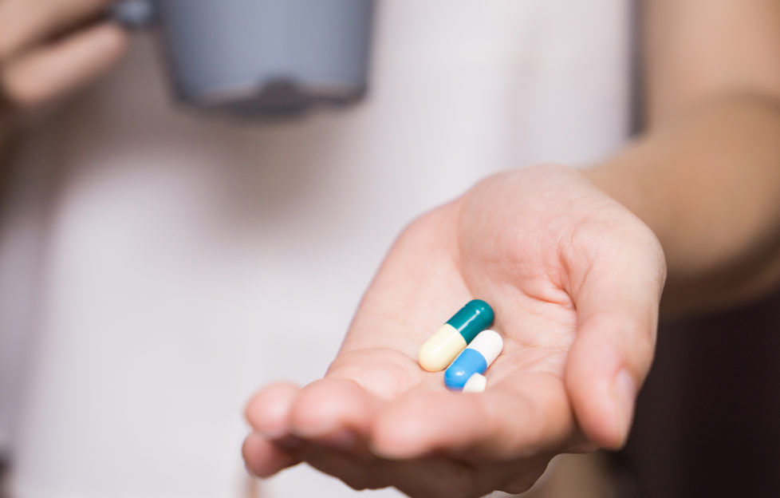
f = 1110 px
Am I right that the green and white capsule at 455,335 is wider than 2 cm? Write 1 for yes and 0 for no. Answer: 0
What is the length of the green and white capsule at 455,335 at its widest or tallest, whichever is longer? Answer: Best guess, 2 cm.
